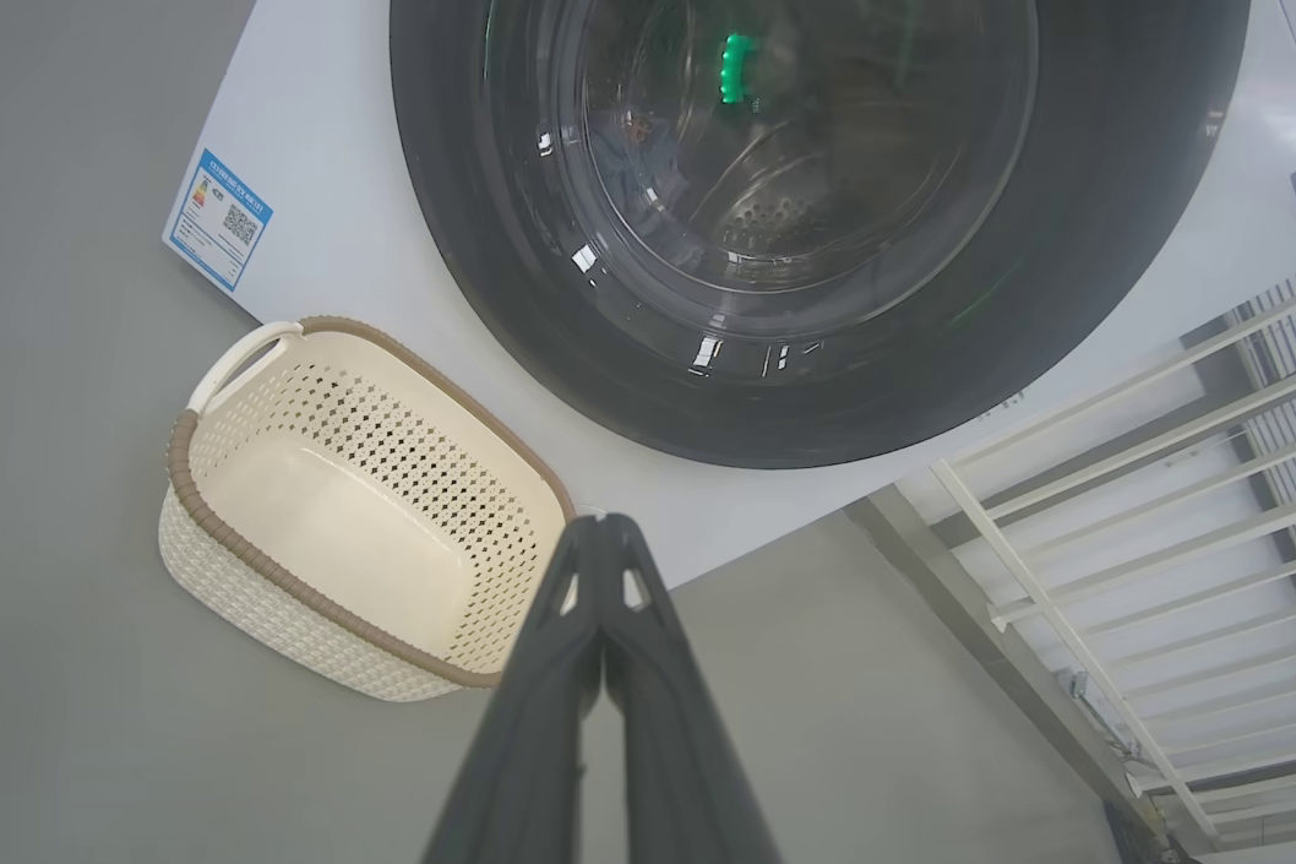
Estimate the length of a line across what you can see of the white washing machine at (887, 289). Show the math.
Physical size ≈ 77.7 cm
Endpoints: (222, 289), (1261, 289)
Size in the image = 1261 − 222 = 1039 px
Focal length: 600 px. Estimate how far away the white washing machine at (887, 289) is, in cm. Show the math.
Depth = focal length × physical size ÷ size in the image = 600 × 77.7 ÷ 1039 = 44.9 cm
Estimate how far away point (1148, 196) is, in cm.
31.3
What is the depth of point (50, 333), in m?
0.427
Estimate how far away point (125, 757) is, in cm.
33.9
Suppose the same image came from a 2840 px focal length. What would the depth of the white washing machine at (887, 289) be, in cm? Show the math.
Depth = focal length × physical size ÷ size in the image = 2840 × 77.7 ÷ 1039 = 212.4 cm
